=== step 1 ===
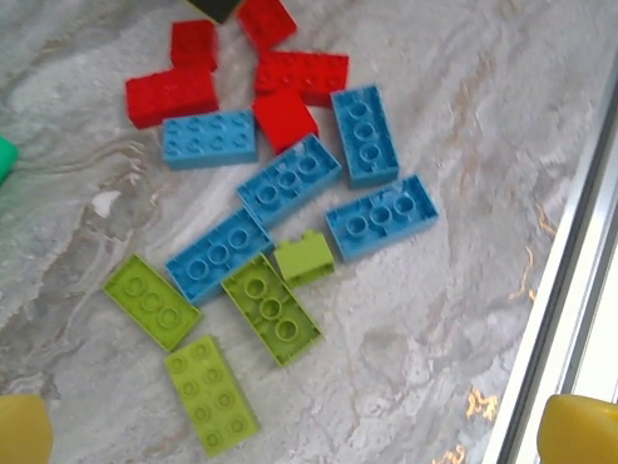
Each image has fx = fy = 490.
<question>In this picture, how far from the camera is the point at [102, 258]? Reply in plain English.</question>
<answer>333 mm.</answer>
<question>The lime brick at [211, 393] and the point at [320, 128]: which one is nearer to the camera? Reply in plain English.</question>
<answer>The lime brick at [211, 393].</answer>
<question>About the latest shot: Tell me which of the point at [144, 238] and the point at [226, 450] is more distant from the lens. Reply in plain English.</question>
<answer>The point at [144, 238] is more distant.</answer>
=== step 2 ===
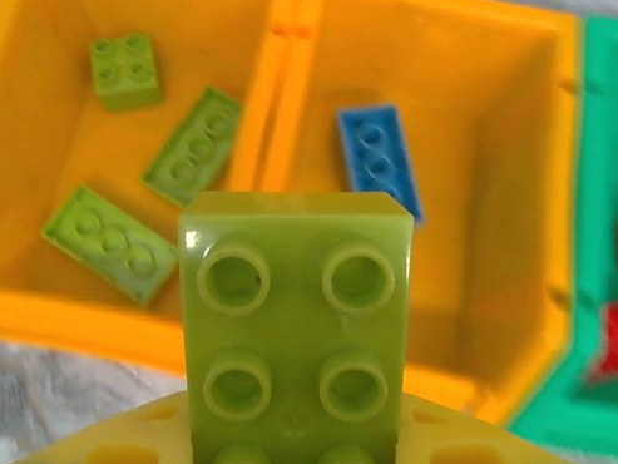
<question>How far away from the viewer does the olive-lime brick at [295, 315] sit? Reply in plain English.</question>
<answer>I'd estimate 61 mm.</answer>
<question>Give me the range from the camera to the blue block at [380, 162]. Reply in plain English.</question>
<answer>247 mm.</answer>
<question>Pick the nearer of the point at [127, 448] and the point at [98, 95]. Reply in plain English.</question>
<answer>That's the point at [127, 448].</answer>
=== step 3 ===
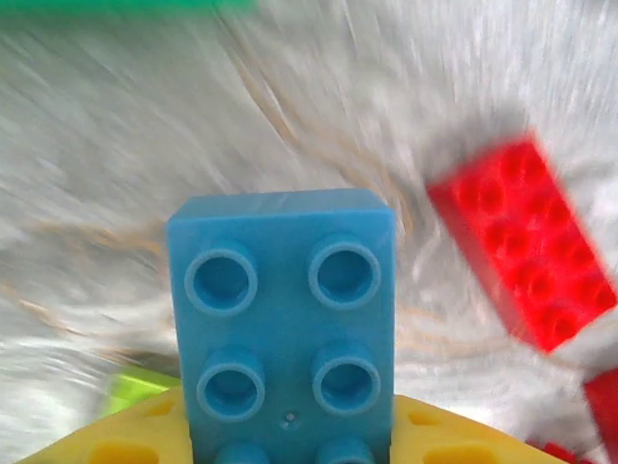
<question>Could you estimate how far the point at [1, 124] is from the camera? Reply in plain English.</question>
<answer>About 142 mm.</answer>
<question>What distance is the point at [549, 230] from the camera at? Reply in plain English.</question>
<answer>About 156 mm from the camera.</answer>
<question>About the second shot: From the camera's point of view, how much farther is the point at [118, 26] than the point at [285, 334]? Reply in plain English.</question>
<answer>193 mm farther.</answer>
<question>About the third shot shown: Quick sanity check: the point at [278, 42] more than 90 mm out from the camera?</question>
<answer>yes</answer>
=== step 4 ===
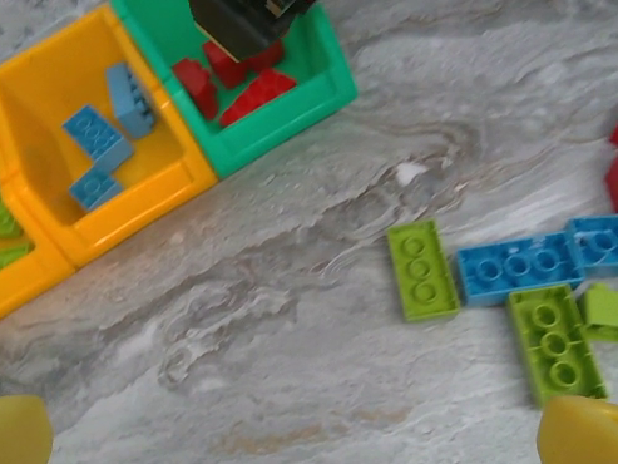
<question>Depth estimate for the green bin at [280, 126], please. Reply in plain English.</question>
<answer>Estimated at 355 mm.</answer>
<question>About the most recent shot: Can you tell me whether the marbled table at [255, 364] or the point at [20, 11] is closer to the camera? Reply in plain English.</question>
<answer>That would be the marbled table at [255, 364].</answer>
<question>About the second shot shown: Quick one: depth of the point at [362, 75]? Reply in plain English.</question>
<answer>264 mm.</answer>
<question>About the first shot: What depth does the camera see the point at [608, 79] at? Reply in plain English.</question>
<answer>Its depth is about 347 mm.</answer>
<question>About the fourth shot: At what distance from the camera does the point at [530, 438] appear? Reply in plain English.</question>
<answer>Depth: 269 mm.</answer>
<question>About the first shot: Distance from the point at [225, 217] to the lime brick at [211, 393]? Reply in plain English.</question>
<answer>116 mm or so.</answer>
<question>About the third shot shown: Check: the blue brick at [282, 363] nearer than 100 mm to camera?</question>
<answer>yes</answer>
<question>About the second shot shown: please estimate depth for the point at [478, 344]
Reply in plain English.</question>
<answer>227 mm or so.</answer>
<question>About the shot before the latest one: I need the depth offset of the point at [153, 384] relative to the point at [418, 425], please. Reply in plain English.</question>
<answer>Around 68 mm deeper.</answer>
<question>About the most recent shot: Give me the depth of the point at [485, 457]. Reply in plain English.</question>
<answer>269 mm from the camera.</answer>
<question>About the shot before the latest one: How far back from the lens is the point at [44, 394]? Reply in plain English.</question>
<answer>149 mm from the camera.</answer>
